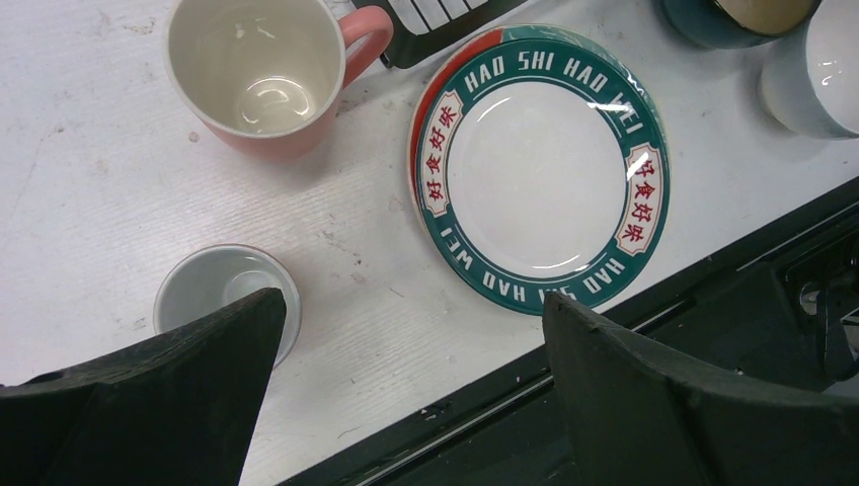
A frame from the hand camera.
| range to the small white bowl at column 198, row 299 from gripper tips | 16.0 cm |
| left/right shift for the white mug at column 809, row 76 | right 29.7 cm |
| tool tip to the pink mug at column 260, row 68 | 21.6 cm |
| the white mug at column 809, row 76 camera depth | 33.3 cm |
